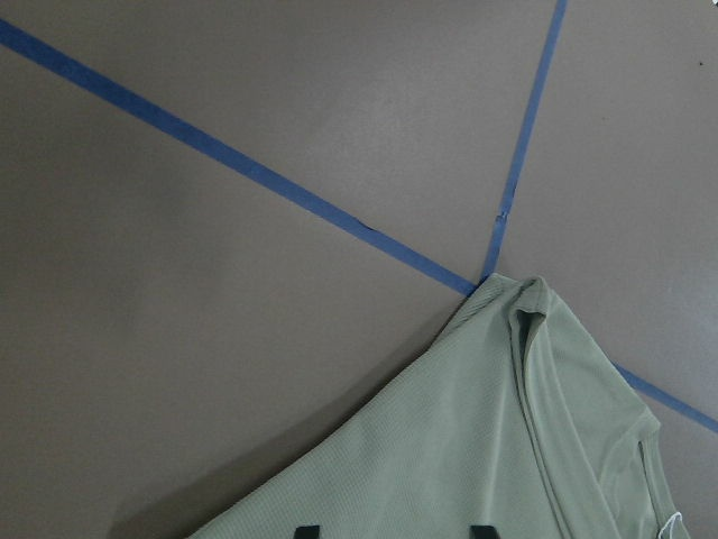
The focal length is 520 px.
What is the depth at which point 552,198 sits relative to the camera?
0.380 m

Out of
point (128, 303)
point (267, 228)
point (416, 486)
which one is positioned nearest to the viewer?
point (128, 303)

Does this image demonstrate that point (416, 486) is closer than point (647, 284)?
Yes

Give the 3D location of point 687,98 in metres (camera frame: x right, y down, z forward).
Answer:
(0.305, -0.162, 0.483)

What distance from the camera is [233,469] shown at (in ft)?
0.841

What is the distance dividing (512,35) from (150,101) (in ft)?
0.846

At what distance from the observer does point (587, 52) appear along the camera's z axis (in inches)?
16.27

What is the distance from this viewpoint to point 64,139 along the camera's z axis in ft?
0.749

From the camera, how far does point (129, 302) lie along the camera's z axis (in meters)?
0.237

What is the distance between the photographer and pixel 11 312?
215 millimetres

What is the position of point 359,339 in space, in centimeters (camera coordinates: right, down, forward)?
(0.0, 3.8, 29.3)

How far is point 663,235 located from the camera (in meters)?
0.448

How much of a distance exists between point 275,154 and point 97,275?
0.106 metres

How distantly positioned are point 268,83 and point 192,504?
0.703 feet

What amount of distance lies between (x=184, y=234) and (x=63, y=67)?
0.290ft

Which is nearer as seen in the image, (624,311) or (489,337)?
(489,337)

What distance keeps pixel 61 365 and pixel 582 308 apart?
0.337 m

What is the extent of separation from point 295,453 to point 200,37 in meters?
0.217

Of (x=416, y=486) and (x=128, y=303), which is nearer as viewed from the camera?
(x=128, y=303)

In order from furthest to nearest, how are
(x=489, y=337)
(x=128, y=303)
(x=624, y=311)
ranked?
1. (x=624, y=311)
2. (x=489, y=337)
3. (x=128, y=303)

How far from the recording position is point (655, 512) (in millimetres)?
425

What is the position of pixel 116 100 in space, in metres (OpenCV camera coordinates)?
(-0.112, -0.079, 0.239)

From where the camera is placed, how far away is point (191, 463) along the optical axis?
0.246m
